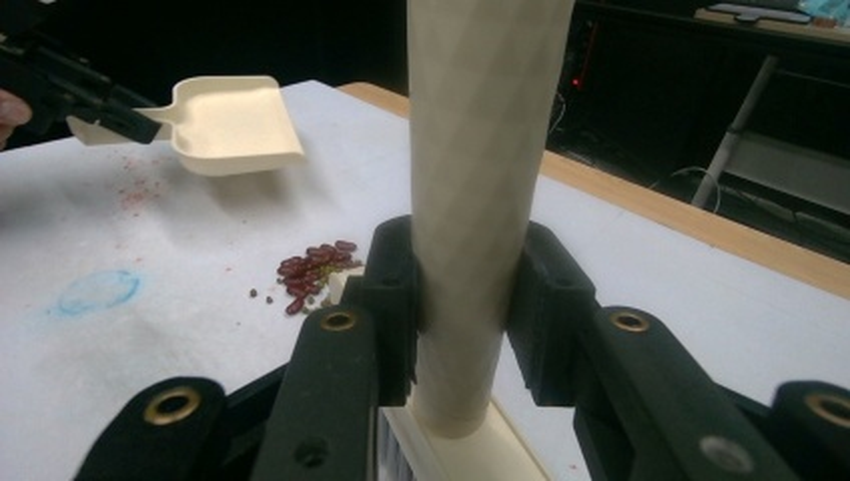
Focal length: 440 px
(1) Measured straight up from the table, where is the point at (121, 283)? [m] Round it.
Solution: 0.00 metres
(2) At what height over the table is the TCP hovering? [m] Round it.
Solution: 0.15 metres
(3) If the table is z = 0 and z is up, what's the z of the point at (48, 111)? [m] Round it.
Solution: 0.10 metres
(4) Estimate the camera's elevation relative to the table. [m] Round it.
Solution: 0.22 metres
